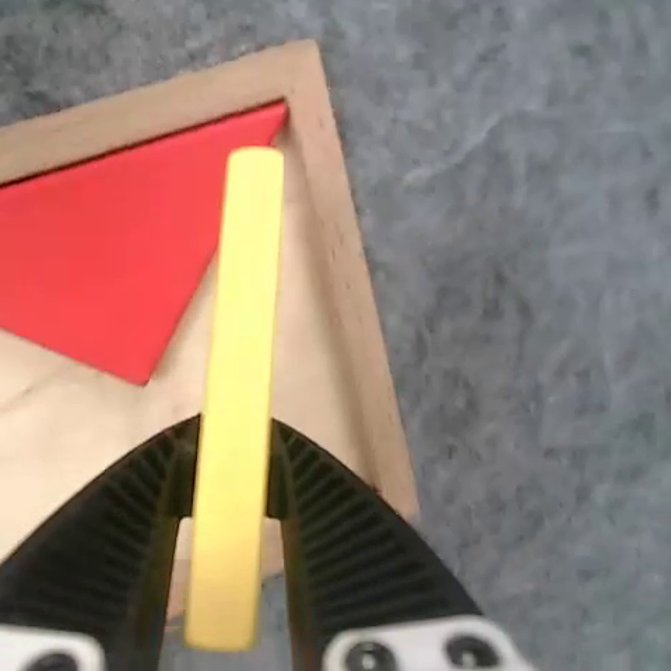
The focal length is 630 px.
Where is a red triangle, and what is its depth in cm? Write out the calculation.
Position in the image: (66, 266)
Edge pixels: (52, 172), (113, 373)
Span in the image = sqrt((113 - 52)^2 + (373 - 172)^2) = 210 px
Real span ≈ 4.8 cm
Distance = focal length * real span / span in the image = 630 * 4.8 / 210 = 14.4 cm
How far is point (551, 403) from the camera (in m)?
0.199
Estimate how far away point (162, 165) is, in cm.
14.4
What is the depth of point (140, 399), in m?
0.163
